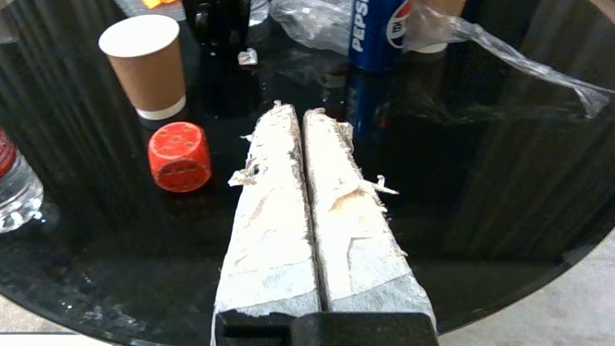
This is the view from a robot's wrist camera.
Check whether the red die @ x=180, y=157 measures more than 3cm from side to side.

Yes

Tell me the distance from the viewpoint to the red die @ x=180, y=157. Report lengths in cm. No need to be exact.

The red die @ x=180, y=157 sits about 35cm away.

